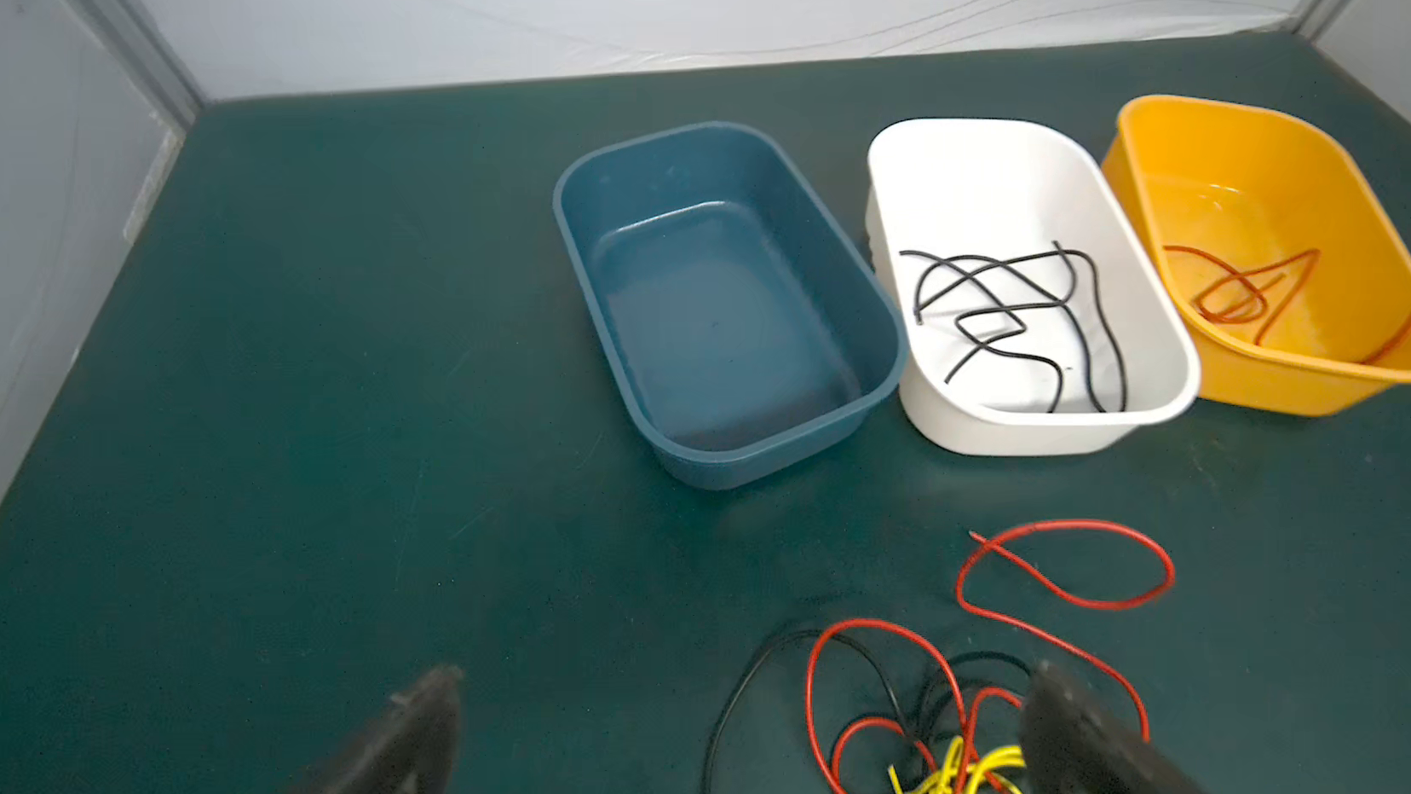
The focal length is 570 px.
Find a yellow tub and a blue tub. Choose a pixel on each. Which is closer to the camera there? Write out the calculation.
Yellow tub: pixel (1231, 181), depth: about 48.5 cm
Blue tub: pixel (748, 323), depth: about 40.6 cm
Depths: 40.6 < 48.5
Closer: blue tub
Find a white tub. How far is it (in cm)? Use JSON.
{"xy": [993, 188], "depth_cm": 46.5}
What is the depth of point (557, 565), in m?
0.320
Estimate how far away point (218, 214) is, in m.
0.457
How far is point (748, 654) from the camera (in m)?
0.299
